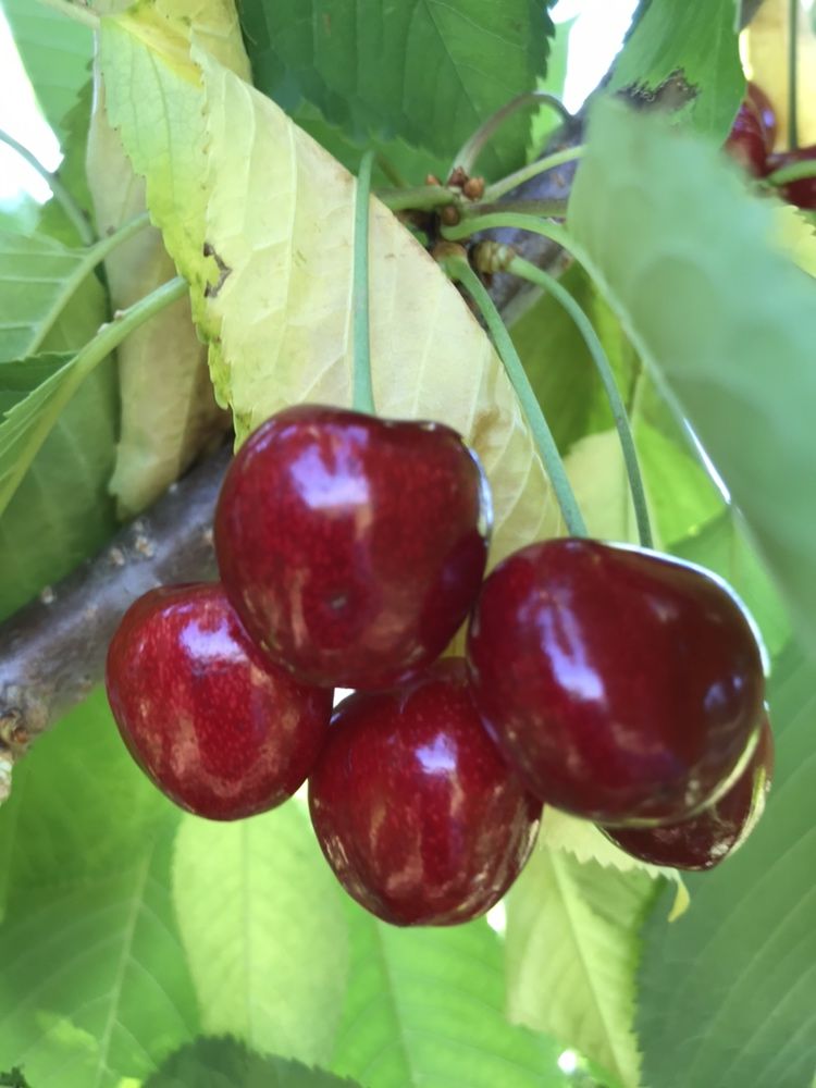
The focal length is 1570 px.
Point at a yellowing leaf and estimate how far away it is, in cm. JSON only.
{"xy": [307, 269], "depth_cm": 15.2}
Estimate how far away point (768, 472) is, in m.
0.112
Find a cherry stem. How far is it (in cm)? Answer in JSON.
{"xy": [604, 375], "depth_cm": 16.3}
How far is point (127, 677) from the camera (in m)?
0.147
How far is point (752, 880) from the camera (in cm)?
21.4
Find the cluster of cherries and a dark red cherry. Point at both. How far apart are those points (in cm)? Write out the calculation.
Cluster of cherries: pixel (417, 720), depth ~ 13.7 cm
Dark red cherry: pixel (616, 678), depth ~ 12.4 cm
Difference across the image ~ 1.6 cm
Depth difference = 13.7 - 12.4 = 1.3 cm
Distance = sqrt(difference across the image**2 + depth difference**2) = sqrt(1.6**2 + 1.3**2) = 2.1 cm
